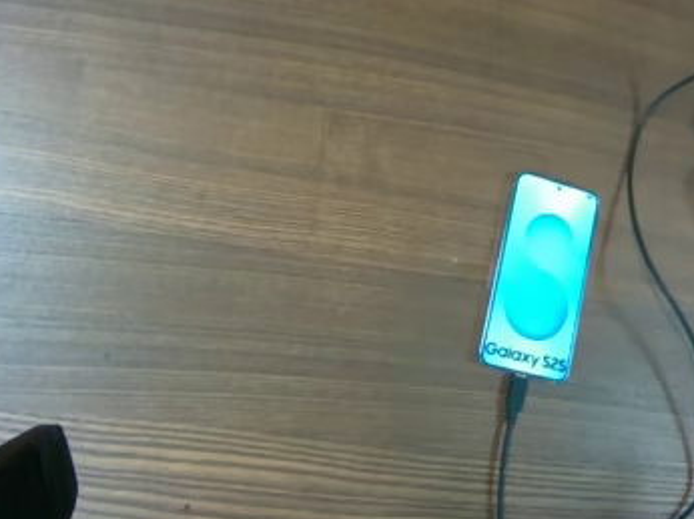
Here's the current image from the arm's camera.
Edge to edge, how wide is the phone located at x=546, y=241 (mm)?
71 millimeters
How long is the phone located at x=546, y=241 physically (mm)?
145 millimeters
What depth would a depth sensor at the camera report for the phone located at x=546, y=241 (mm)?
486 millimeters
